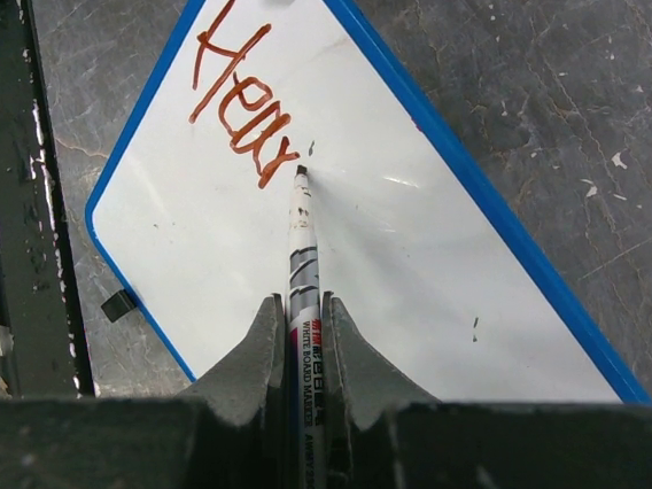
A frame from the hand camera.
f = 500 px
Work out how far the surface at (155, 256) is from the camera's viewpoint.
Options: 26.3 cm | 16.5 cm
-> 26.3 cm
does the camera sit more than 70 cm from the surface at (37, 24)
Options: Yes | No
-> No
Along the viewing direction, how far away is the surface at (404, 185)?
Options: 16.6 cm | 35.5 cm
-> 16.6 cm
